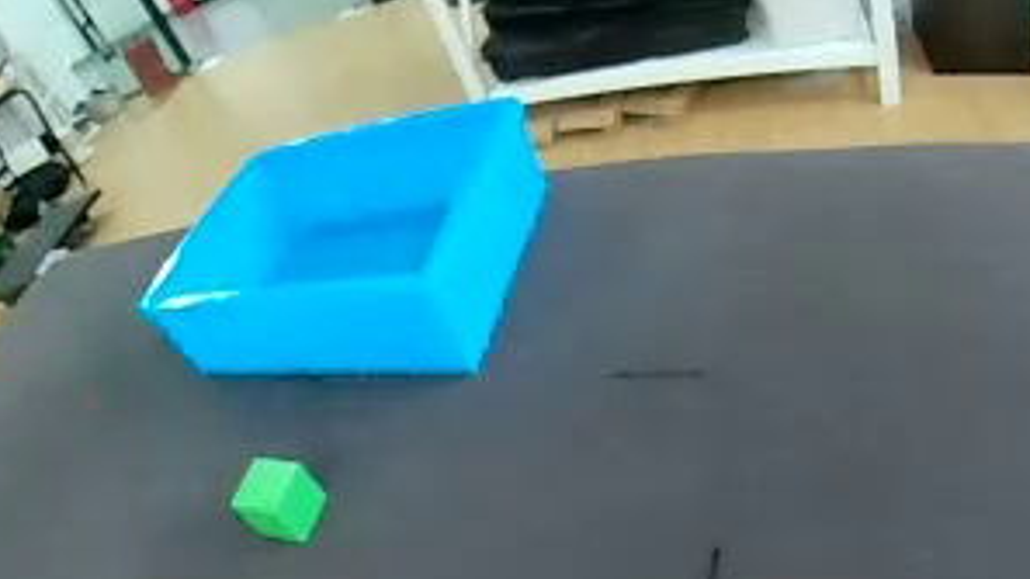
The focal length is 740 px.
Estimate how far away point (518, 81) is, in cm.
189.5
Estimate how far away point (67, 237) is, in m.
2.723
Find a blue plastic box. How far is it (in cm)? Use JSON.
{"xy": [358, 251], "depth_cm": 51.3}
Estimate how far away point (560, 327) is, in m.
0.391
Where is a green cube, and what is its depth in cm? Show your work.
Pixel: (282, 497)
Endpoints: (245, 481), (320, 518)
Size in the image = √((320 − 245)² + (518 − 481)²) = 84 px
Real size ≈ 4.2 cm
Depth = focal length × real size / size in the image = 740 × 4.2 / 84 = 37.0 cm
